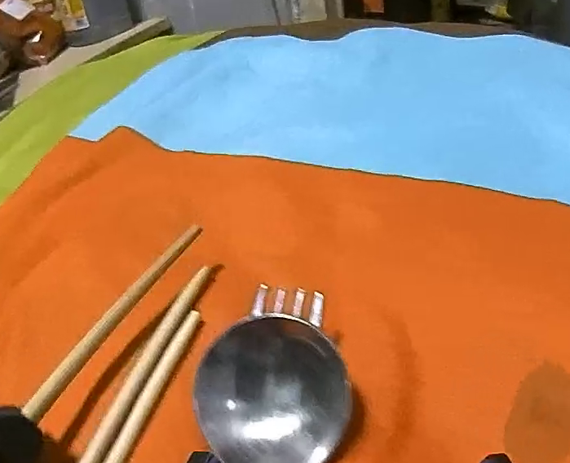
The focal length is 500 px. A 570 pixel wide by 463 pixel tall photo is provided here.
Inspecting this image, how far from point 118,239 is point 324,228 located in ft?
0.305

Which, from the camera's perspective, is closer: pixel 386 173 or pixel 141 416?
pixel 141 416

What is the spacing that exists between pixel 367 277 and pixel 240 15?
2.081 ft

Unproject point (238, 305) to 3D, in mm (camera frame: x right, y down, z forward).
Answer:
(-16, 25, 172)

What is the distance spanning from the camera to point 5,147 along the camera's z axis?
0.344 metres

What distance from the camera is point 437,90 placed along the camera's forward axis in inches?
10.15

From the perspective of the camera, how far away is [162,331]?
0.164m

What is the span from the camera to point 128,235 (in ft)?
0.719

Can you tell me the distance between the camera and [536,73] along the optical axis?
0.832 feet

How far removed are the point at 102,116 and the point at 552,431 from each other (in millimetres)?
322

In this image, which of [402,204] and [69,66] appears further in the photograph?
[69,66]

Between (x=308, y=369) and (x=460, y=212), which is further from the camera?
(x=460, y=212)

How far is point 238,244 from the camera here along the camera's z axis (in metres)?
0.198

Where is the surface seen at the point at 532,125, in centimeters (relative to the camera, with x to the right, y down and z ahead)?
(11.4, -5.4, 21.4)

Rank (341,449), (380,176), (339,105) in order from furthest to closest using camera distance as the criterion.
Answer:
(339,105), (380,176), (341,449)

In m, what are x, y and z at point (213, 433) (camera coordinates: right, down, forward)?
(-0.019, 0.051, 0.121)

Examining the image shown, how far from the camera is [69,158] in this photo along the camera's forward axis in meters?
0.287

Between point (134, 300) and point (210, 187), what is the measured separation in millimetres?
75

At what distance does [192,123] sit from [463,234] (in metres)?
0.178

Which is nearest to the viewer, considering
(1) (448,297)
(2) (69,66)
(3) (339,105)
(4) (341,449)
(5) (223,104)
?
(4) (341,449)

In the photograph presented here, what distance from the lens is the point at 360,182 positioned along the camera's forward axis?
0.211m

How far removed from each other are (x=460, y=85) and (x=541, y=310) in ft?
0.520

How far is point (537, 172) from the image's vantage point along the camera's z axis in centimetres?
18.9
